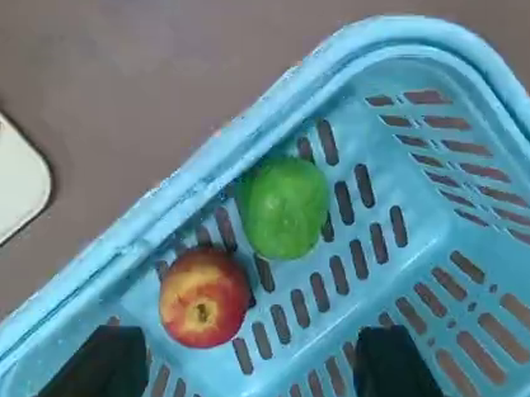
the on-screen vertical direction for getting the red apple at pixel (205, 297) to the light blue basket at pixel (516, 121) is up
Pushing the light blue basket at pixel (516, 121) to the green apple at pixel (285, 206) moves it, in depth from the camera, farther
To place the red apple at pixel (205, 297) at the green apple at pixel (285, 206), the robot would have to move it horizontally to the right in the image.
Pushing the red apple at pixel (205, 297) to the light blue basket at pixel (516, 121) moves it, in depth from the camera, closer
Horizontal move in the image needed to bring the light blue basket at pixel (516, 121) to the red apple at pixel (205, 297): left.
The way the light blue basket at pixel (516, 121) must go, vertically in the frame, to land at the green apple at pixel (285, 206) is down.
